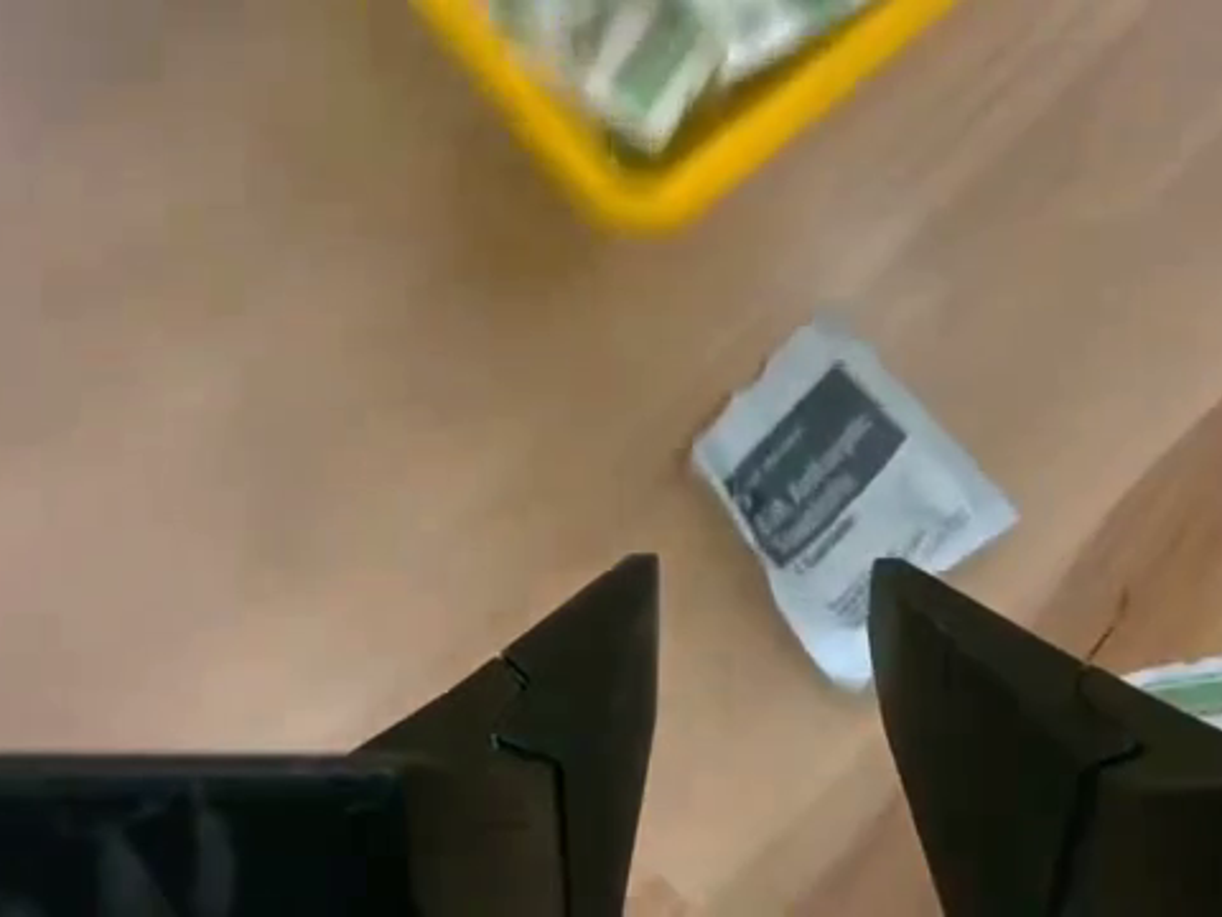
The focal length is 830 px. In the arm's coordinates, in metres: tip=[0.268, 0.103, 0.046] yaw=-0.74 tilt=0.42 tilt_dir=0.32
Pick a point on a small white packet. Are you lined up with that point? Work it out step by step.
Small white packet: pixel (849, 485)
Where the gripper would land: (701, 571)
Gap right in the image ≈ 0.028 m
Gap up in the image ≈ 0.016 m
Image right, in the arm's axes = (cos(yaw), sin(yaw)) = (cos(-0.74), sin(-0.74)) = (0.738, -0.674)
Image up, in the arm's axes = (-sin(yaw), cos(yaw)) = (0.674, 0.738)
Move = gap right × image right + gap up × image up = 0.028 × (0.738, -0.674) + 0.016 × (0.674, 0.738) = (0.031, -0.007) m
New position = tip + move = (0.268, 0.103) + (0.031, -0.007) = (0.299, 0.096) m
Distance to move = √(0.031² + (-0.007)²) = 0.032 m
Lined up (within 0.02 m)? 0.032 ≥ 0.02, so no
